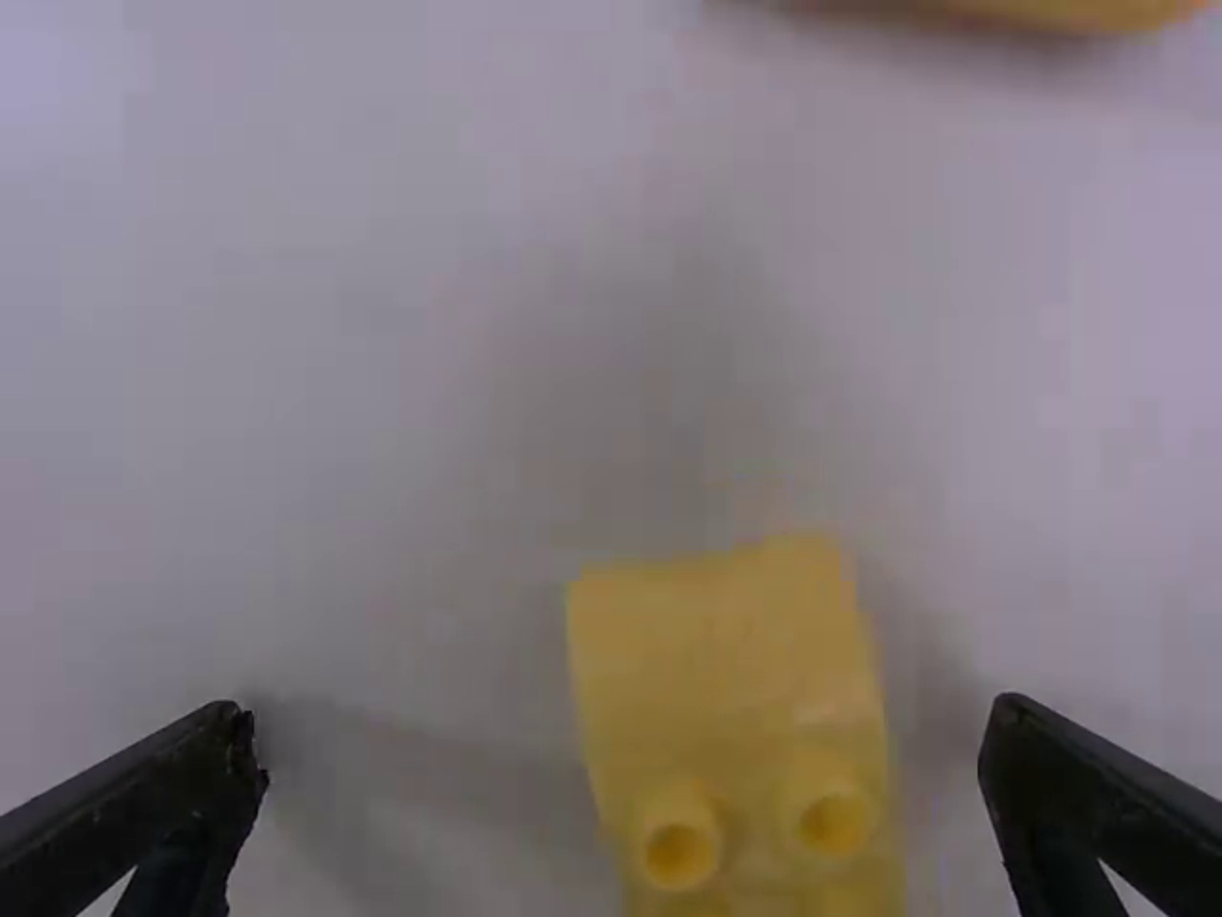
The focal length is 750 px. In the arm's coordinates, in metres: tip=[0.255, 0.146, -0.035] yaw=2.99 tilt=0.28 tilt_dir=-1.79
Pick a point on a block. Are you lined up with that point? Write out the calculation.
Block: pixel (737, 707)
Spot straight below the gripper: (618, 742)
Error right in the picture ≈ 0.011 m
Error up in the picture ≈ 0.014 m
Picture right, in the arm's axes = (cos(yaw), sin(yaw)) = (cos(2.99), sin(2.99)) = (-0.989, 0.151)
Picture up, in the arm's axes = (-sin(yaw), cos(yaw)) = (-0.151, -0.989)
Move = error right * picture right + error up * picture up = 0.011 * (-0.989, 0.151) + 0.014 * (-0.151, -0.989) = (-0.013, -0.012) m
Goal = tip + move = (0.255, 0.146) + (-0.013, -0.012) = (0.242, 0.134) m
Length of the move = sqrt((-0.013)^2 + (-0.012)^2) = 0.018 m
Lined up (within 0.02 m)? 0.018 < 0.02, so yes
